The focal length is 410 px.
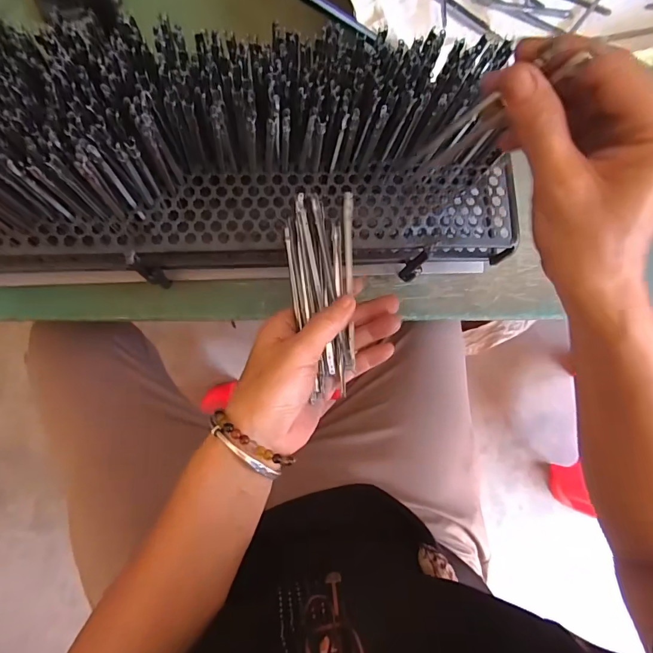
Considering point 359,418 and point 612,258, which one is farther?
point 359,418

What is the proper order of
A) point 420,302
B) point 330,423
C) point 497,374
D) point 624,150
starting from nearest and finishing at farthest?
point 624,150, point 420,302, point 330,423, point 497,374

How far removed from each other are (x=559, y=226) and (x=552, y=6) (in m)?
0.453

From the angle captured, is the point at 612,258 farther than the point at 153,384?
No

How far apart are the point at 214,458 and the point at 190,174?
8.05 inches

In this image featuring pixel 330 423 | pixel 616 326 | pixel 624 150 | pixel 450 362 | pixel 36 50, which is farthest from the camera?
pixel 450 362

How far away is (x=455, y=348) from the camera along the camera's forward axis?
0.503 meters

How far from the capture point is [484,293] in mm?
416

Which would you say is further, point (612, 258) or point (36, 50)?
point (36, 50)

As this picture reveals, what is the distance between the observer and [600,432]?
0.265 m

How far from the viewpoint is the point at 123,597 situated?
9.61 inches

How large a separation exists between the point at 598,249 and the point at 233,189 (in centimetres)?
23.8

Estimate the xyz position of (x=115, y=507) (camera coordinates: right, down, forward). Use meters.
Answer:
(-0.223, 0.192, 0.436)

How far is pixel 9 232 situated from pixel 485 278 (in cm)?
40.4

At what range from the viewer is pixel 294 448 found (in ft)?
0.890

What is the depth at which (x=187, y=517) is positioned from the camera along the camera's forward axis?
0.825 ft

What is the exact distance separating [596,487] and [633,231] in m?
0.188

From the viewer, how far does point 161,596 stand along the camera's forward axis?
0.242 m

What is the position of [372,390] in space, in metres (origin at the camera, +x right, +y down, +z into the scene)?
(0.053, 0.072, 0.467)

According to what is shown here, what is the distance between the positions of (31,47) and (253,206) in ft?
0.502

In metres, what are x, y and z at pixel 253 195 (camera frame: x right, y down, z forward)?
(-0.055, -0.099, 0.310)

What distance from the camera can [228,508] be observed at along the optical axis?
26.0 cm

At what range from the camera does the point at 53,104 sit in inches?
9.20
